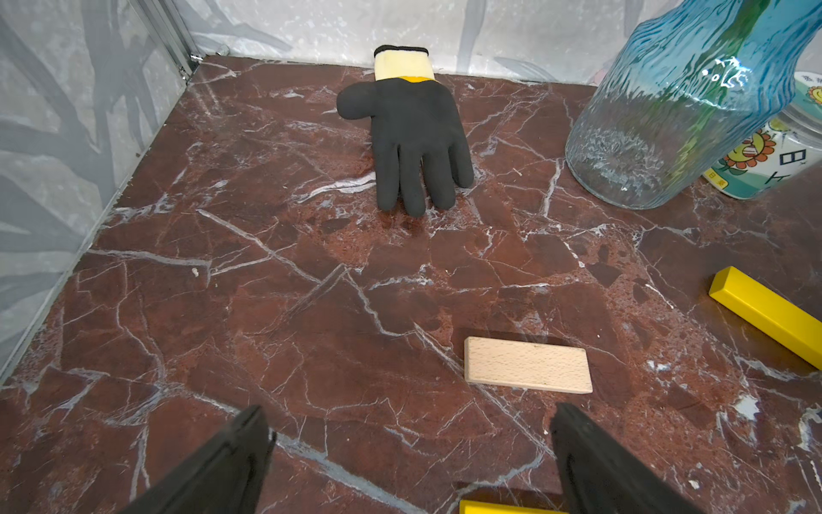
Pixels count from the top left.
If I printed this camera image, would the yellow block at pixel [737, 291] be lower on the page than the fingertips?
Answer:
Nope
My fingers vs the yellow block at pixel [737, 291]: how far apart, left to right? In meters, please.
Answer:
Right: 0.282 meters
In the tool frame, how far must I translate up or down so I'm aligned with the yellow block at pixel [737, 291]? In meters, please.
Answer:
Down: 0.049 meters
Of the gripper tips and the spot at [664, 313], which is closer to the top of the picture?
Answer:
The spot at [664, 313]
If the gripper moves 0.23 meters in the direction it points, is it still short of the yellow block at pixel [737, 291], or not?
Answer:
Nope
